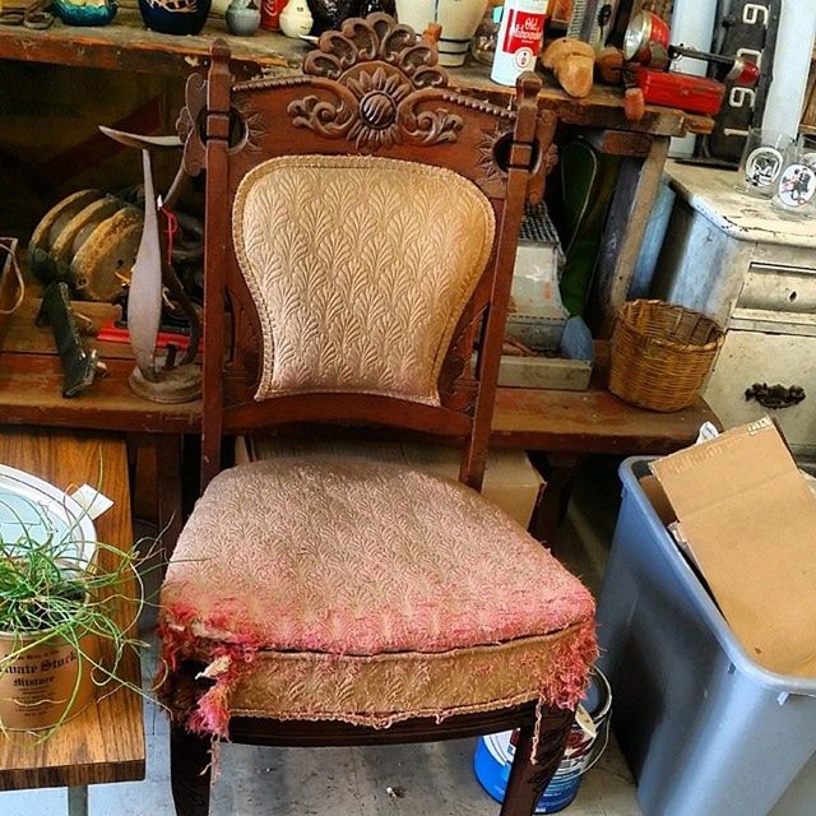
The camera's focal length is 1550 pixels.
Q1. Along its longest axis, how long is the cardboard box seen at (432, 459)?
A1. 0.42 m

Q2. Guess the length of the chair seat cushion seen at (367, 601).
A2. 0.47 m

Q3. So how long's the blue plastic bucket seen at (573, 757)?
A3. 0.18 m

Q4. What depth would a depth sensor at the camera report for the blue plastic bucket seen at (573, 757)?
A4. 1.93 m

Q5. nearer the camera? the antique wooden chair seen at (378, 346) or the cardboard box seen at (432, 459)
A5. the antique wooden chair

